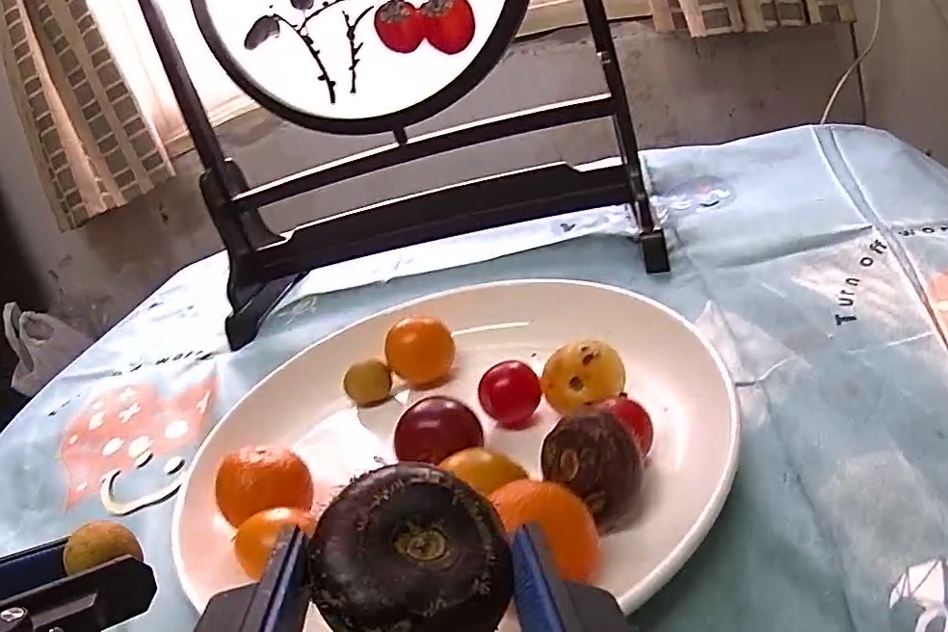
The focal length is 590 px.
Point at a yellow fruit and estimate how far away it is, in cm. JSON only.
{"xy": [98, 541], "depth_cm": 16.0}
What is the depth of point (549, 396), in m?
0.267
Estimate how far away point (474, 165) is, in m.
1.043
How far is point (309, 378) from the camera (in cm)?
35.0
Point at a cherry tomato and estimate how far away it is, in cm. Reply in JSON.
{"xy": [511, 389], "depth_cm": 27.1}
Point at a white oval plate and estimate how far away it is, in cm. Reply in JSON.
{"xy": [302, 410], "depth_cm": 34.0}
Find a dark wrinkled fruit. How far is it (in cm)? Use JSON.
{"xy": [409, 554], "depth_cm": 11.4}
